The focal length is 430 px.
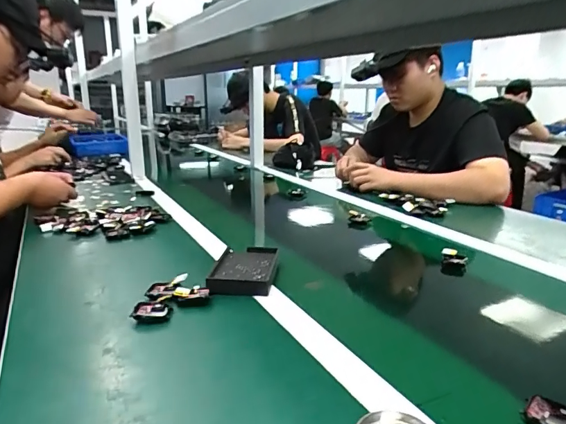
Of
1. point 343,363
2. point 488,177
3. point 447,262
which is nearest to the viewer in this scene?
point 343,363

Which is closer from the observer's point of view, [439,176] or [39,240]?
[39,240]

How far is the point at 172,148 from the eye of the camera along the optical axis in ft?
7.53

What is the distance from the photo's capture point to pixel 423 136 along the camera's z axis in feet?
4.38

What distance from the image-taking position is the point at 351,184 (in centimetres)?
122.7

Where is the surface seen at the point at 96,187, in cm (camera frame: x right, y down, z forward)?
(-54.2, -7.2, 123.8)

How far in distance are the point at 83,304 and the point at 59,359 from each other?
13.2 cm

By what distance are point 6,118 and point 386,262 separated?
1.62 m

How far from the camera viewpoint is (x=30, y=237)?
0.86 m

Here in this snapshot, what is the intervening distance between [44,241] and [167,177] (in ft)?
5.86

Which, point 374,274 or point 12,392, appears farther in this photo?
point 374,274

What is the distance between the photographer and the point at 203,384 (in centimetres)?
41.2

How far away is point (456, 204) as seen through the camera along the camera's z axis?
1089mm

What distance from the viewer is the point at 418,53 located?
47.12 inches

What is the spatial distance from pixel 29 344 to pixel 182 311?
6.80 inches

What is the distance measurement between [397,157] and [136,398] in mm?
1179

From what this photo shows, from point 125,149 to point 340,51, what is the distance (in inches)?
40.86

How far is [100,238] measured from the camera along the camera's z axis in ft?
2.70

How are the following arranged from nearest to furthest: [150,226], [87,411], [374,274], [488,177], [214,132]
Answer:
[87,411]
[150,226]
[488,177]
[374,274]
[214,132]

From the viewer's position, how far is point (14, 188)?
34.67 inches

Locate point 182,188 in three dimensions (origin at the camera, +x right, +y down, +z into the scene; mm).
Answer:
(-593, -142, 2516)

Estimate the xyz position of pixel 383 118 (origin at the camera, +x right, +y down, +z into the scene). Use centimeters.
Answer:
(33.4, -31.1, 141.8)

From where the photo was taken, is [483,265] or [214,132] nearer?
[483,265]
